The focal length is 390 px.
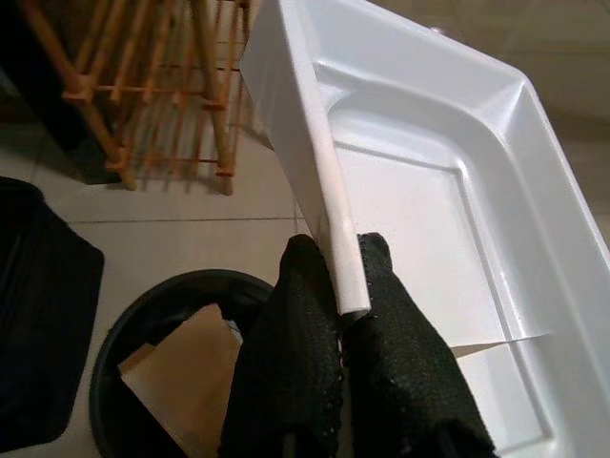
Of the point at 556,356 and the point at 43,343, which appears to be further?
the point at 43,343

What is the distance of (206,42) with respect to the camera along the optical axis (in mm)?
481

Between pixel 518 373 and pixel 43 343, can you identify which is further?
pixel 43 343

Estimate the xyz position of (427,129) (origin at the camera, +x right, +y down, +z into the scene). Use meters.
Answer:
(0.058, -0.046, 0.183)

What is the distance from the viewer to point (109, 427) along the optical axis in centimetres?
39.6

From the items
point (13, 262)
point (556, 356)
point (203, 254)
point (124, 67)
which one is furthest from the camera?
point (203, 254)

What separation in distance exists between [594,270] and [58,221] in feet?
2.040

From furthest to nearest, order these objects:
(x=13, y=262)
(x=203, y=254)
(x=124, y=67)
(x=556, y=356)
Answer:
(x=203, y=254), (x=124, y=67), (x=13, y=262), (x=556, y=356)

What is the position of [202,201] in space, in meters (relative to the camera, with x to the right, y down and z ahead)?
(-0.206, -0.049, 0.772)

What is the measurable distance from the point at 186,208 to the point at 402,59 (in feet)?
2.195

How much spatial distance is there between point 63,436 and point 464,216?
67.6 centimetres

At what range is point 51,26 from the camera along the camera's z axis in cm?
46.5

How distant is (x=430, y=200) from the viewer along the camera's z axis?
0.174 metres

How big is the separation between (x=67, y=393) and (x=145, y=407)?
0.630 ft

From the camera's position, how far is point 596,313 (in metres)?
0.152

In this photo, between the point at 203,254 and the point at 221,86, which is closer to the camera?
the point at 221,86

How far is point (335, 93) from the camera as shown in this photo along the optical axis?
5.88 inches

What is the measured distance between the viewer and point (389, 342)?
0.059 metres

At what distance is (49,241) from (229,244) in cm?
30.0

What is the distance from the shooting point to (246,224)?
2.494 ft

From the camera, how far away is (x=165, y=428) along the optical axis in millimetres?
443

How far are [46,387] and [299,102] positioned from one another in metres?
0.608

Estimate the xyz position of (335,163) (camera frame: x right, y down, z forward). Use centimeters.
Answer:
(0.6, -1.2, 7.6)
